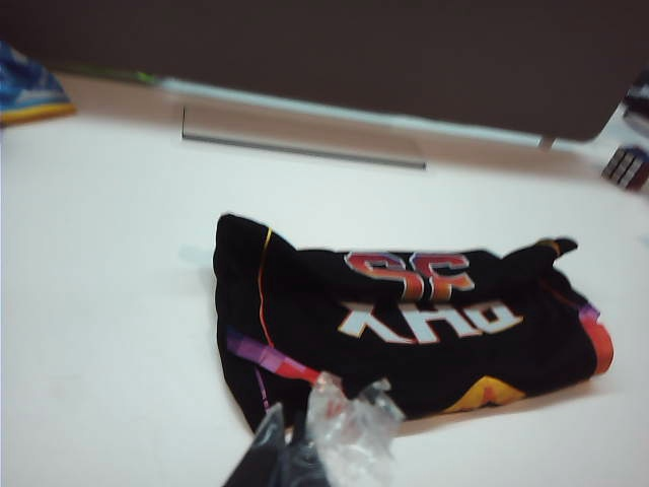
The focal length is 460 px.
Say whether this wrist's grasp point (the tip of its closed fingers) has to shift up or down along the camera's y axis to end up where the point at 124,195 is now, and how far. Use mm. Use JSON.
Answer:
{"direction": "up", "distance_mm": 92}

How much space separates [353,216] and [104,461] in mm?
380

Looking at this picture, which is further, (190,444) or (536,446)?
(536,446)

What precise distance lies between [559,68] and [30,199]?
802mm

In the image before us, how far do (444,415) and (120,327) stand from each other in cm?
28.7

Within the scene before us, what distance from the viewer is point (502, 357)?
446 millimetres

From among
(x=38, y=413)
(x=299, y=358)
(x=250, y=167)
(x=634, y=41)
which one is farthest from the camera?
(x=634, y=41)

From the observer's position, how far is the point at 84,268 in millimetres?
423

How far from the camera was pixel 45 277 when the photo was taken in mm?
404

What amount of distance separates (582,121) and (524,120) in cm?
12.6

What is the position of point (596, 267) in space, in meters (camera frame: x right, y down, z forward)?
(0.372, 0.032, 0.653)

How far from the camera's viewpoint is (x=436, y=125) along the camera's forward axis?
2.900 feet

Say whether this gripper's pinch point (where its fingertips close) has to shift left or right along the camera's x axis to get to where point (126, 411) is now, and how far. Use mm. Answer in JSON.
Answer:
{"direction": "left", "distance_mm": 141}

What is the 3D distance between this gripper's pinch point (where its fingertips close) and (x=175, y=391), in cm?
29.4

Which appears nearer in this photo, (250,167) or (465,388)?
(465,388)

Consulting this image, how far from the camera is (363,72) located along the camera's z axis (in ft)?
2.411

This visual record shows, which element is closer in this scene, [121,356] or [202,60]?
[121,356]

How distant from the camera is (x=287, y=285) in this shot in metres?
0.452

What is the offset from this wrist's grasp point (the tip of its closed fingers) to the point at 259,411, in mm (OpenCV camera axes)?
(-47, 89, 257)

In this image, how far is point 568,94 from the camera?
0.835 meters

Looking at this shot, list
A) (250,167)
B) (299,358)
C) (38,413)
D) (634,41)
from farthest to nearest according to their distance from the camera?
1. (634,41)
2. (250,167)
3. (299,358)
4. (38,413)

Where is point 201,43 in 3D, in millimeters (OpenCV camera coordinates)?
(-189, -290, 665)

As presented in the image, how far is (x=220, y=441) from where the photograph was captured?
33.7 centimetres

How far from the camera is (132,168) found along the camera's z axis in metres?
0.548

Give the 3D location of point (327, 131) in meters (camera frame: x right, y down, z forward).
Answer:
(-0.010, -0.184, 0.747)

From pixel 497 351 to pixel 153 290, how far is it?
0.333 meters

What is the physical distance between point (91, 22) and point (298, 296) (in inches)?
19.19
